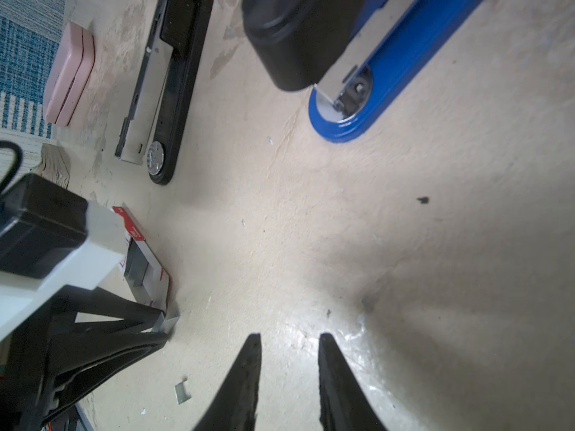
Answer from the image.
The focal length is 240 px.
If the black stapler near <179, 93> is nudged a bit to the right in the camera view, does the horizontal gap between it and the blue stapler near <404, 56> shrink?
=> Yes
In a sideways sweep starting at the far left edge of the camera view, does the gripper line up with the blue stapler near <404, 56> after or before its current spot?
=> After
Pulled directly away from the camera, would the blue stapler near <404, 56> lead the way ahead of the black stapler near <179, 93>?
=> No
